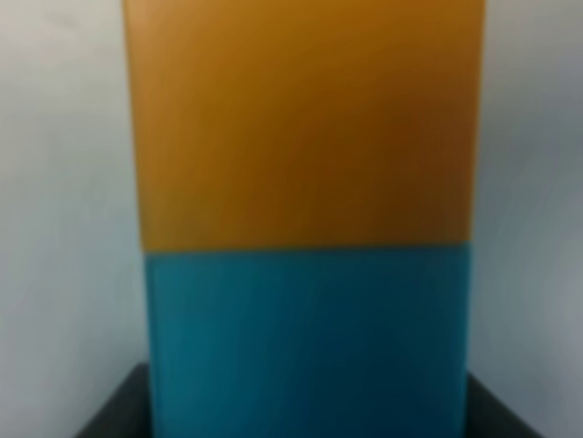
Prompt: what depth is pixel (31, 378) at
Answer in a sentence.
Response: That's 13.9 cm.

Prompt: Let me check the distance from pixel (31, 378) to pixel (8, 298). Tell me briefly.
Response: Roughly 1.7 cm.

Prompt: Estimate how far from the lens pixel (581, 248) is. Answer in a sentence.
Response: It's 14.8 cm away.

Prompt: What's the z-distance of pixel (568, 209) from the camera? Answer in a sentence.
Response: It's roughly 14.7 cm from the lens.

